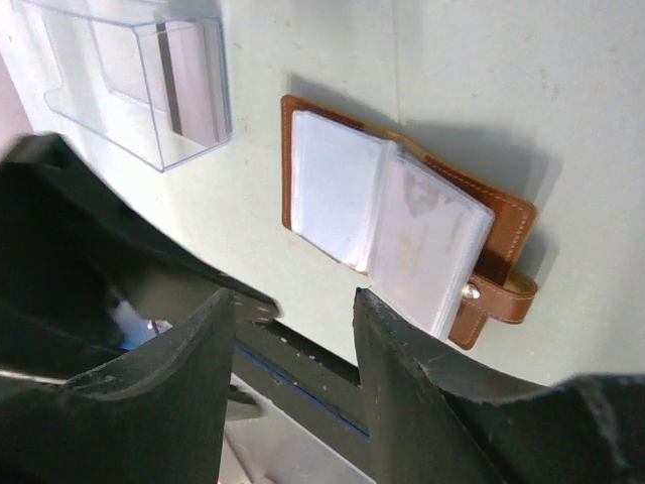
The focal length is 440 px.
[request] After a 20 millimetres push forward along its pointing axis, is the end effector still shy of the brown cover near (507, 287)? Write 1 for yes and 0 for no.
[reply] 1
[request] Determine if the brown cover near (507, 287) is positioned left of the end effector. Write 1 for yes and 0 for no.
[reply] 0
